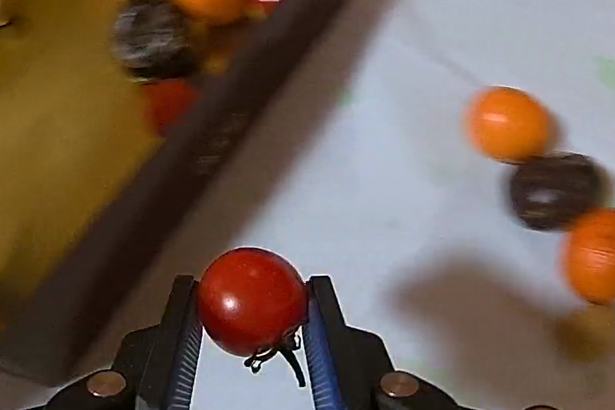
(1) Would you say the red tomato at (x=250, y=292) or the dark wrinkled fruit at (x=556, y=187) is farther from the camera?
Solution: The dark wrinkled fruit
(2) Width of the red tomato at (x=250, y=292) please.
Solution: 25 mm
